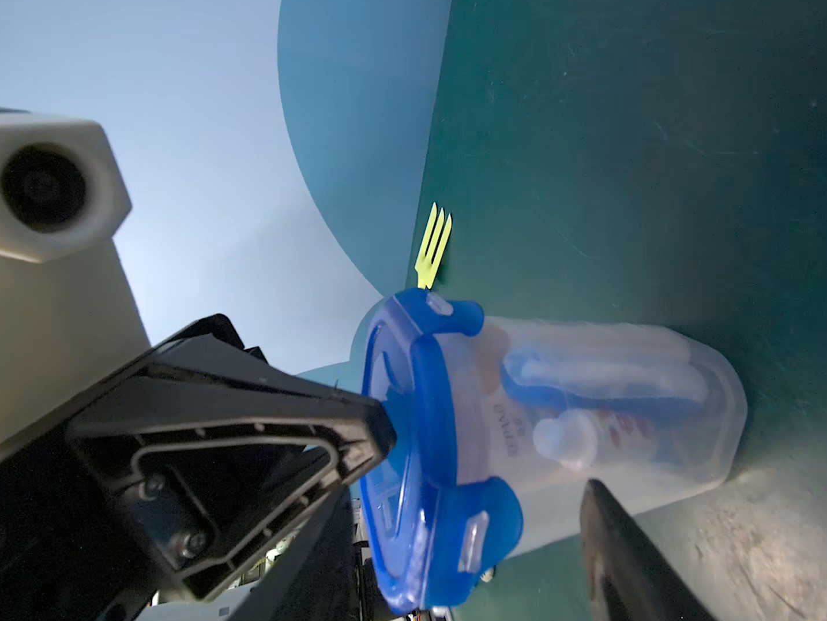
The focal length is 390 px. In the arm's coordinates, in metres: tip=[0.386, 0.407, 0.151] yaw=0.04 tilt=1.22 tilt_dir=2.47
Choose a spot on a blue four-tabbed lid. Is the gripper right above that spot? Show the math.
Blue four-tabbed lid: pixel (426, 444)
Spot straight below the gripper: (476, 507)
Offset right in the image ≈ -0.007 m
Offset up in the image ≈ 0.013 m
Image right, in the arm's axes = (cos(yaw), sin(yaw)) = (cos(0.04), sin(0.04)) = (0.999, 0.040)
Image up, in the arm's axes = (-sin(yaw), cos(yaw)) = (-0.040, 0.999)
Move = offset right × image right + offset up × image up = -0.007 × (0.999, 0.040) + 0.013 × (-0.040, 0.999) = (-0.008, 0.013) m
Target = tip + move = (0.386, 0.407) + (-0.008, 0.013) = (0.378, 0.420) m
Length of the move = √((-0.008)² + 0.013²) = 0.015 m
Lined up (within 0.02 m)? 0.015 < 0.02, so yes
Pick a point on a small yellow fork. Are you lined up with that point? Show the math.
Small yellow fork: pixel (434, 243)
Spot straight below the gripper: (476, 507)
Offset right in the image ≈ -0.351 m
Offset up in the image ≈ 0.181 m
Image right, in the arm's axes = (cos(yaw), sin(yaw)) = (cos(0.04), sin(0.04)) = (0.999, 0.040)
Image up, in the arm's axes = (-sin(yaw), cos(yaw)) = (-0.040, 0.999)
Move = offset right × image right + offset up × image up = -0.351 × (0.999, 0.040) + 0.181 × (-0.040, 0.999) = (-0.358, 0.167) m
Target = tip + move = (0.386, 0.407) + (-0.358, 0.167) = (0.028, 0.574) m
Length of the move = √((-0.358)² + 0.167²) = 0.395 m
Lined up (within 0.02 m)? 0.395 ≥ 0.02, so no
